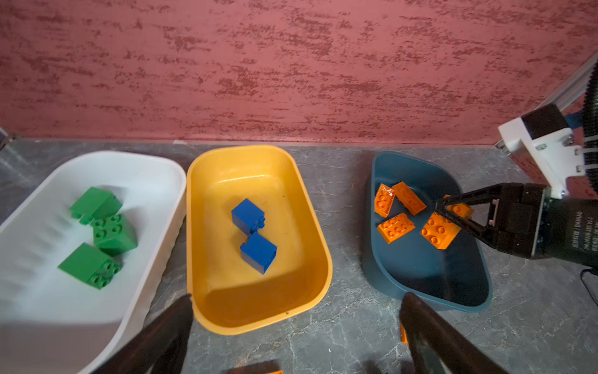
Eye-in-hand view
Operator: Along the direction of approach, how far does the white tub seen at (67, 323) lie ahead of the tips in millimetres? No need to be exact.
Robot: ~86 millimetres
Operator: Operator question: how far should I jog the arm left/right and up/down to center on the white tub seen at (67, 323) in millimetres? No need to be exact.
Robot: left by 253 millimetres and down by 146 millimetres
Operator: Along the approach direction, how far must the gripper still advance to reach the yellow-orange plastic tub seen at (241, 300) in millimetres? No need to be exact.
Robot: ~122 millimetres
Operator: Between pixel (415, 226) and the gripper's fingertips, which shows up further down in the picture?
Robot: the gripper's fingertips
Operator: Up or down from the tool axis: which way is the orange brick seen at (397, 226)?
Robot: down
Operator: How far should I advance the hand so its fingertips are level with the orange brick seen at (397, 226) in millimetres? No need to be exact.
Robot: ~234 millimetres
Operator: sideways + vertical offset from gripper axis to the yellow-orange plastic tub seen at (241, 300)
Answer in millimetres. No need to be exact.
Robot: left by 69 millimetres and down by 160 millimetres
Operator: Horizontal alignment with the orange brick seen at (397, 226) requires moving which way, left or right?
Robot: right
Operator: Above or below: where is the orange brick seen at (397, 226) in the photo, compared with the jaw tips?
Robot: above
